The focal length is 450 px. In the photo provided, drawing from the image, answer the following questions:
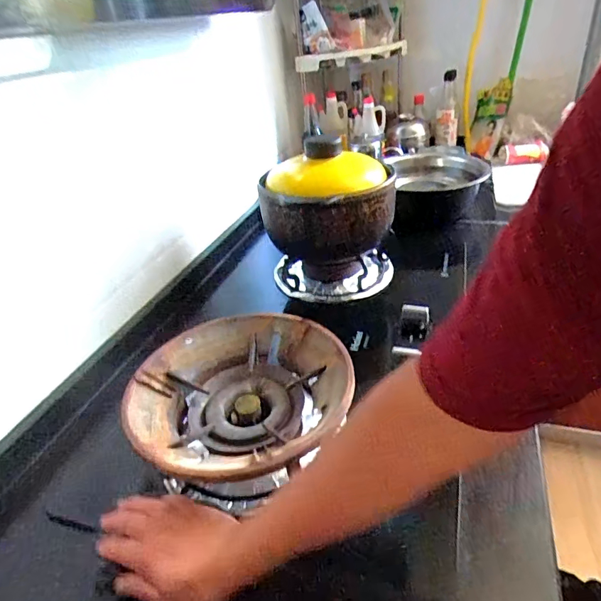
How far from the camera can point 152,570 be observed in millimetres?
384

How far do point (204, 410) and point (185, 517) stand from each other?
0.136 metres

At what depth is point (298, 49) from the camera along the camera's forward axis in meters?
1.266

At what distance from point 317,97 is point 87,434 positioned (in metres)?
1.062

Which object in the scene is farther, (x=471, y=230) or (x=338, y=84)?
(x=338, y=84)

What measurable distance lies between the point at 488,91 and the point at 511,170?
27.3 cm

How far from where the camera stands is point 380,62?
1.323m

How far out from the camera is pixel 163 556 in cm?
38.5

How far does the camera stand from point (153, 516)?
16.60 inches

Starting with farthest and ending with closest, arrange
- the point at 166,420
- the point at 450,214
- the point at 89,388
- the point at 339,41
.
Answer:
1. the point at 339,41
2. the point at 450,214
3. the point at 89,388
4. the point at 166,420

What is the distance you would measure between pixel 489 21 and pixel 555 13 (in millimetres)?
191

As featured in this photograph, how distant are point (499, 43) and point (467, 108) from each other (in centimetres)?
18.7

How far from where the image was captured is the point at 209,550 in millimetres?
381

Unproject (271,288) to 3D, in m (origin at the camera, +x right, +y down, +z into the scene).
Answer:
(-0.068, -0.028, 1.050)

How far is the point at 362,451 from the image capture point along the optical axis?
33.2cm

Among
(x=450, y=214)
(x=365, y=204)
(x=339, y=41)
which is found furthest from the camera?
(x=339, y=41)

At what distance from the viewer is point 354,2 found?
1.233 m

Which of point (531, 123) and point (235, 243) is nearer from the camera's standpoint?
point (235, 243)

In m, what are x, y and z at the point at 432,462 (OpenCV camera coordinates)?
(0.088, 0.107, 0.296)

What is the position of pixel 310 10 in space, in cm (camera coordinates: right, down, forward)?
(2.5, -75.9, 116.7)

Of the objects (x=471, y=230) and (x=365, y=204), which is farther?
(x=471, y=230)

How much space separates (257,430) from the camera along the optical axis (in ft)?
1.634

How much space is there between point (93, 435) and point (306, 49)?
1163 millimetres
